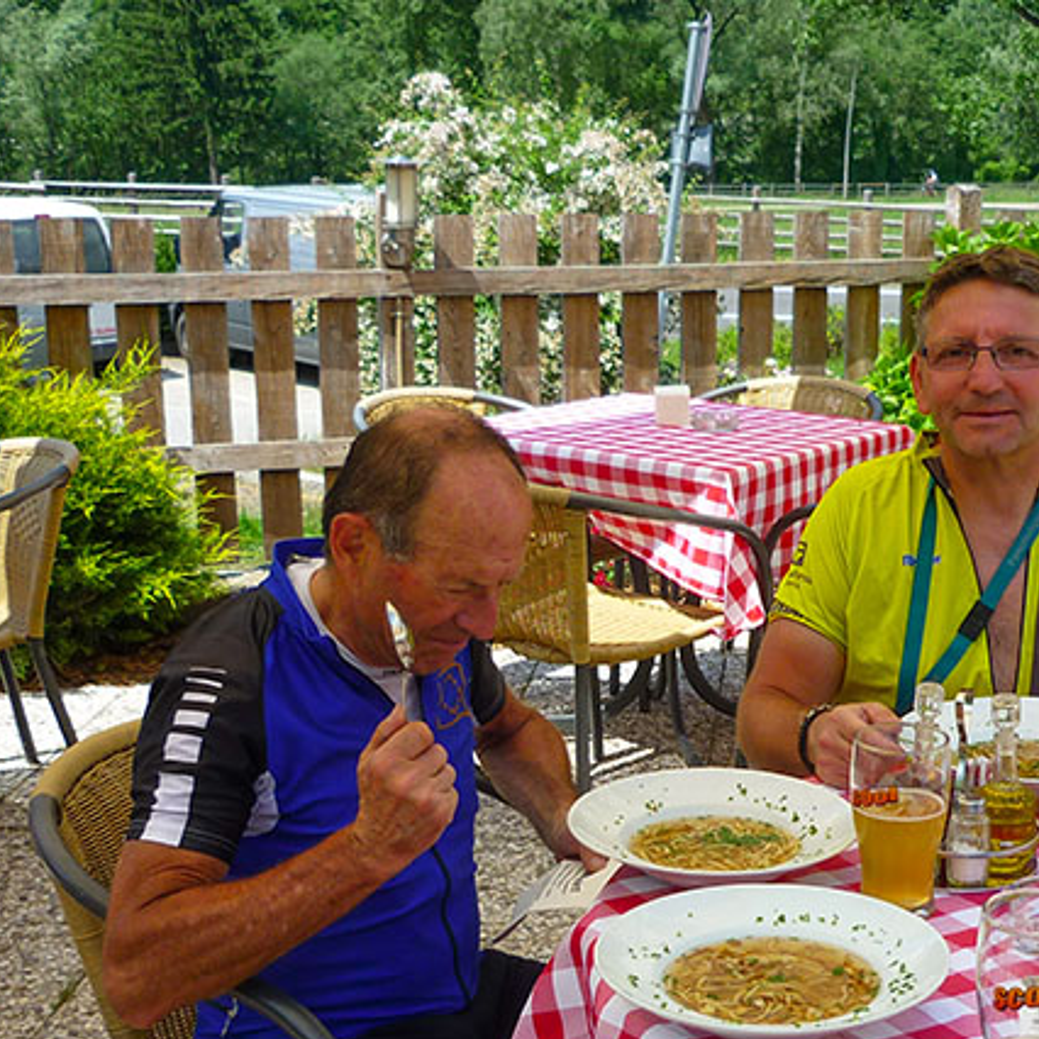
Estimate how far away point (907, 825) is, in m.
1.553
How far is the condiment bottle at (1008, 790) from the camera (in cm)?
168.1
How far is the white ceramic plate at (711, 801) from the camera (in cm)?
172.9
